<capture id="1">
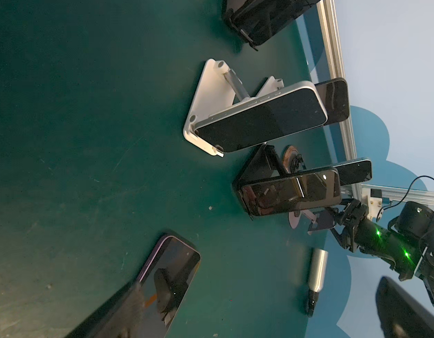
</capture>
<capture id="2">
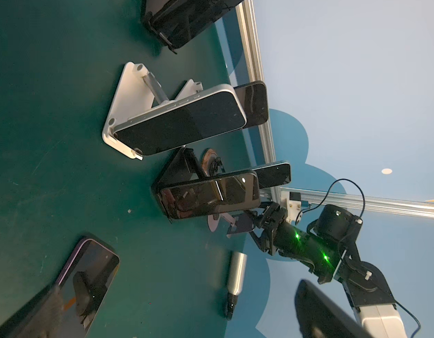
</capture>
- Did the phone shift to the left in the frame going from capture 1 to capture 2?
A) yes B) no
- A
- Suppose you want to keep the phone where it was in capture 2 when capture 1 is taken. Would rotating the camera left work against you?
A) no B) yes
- B
